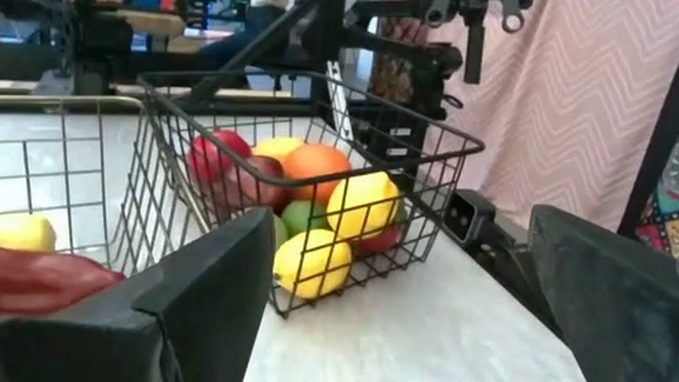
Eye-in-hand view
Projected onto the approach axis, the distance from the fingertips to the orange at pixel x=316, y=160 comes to 32.4 centimeters.
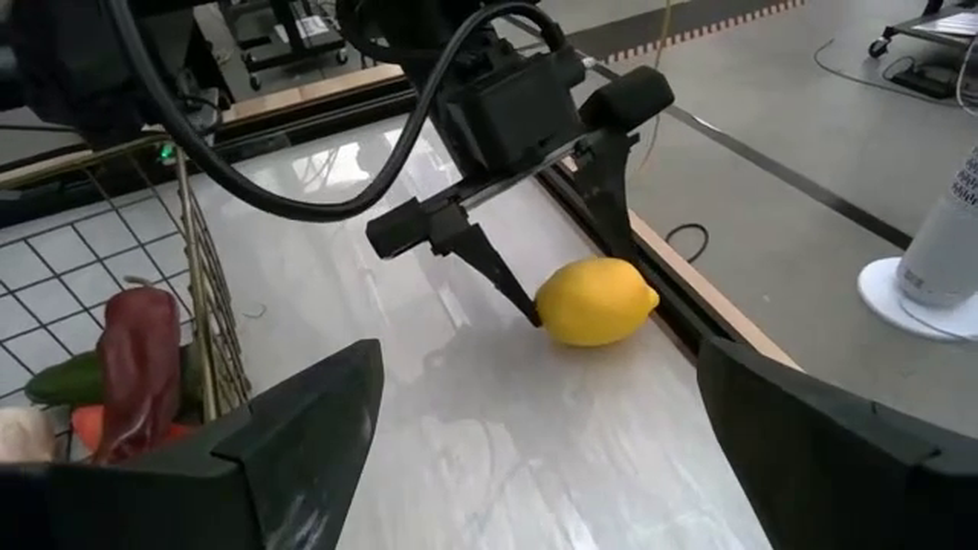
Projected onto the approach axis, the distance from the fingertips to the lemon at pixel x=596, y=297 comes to 16.6 centimeters.
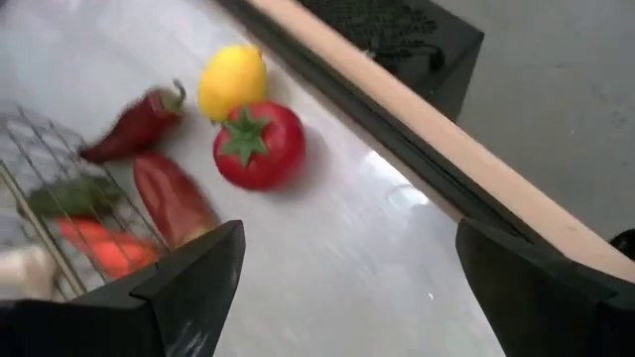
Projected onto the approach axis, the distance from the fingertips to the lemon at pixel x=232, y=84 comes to 16.2 centimeters.
